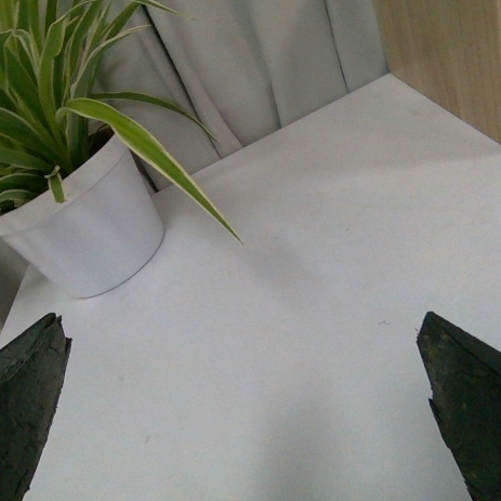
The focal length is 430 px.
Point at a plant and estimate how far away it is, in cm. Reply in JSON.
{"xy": [5, 95], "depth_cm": 32.6}
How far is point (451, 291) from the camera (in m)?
0.27
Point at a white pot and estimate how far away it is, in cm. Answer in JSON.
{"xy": [90, 241], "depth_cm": 42.1}
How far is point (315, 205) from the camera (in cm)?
41.3
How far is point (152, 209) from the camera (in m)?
0.48
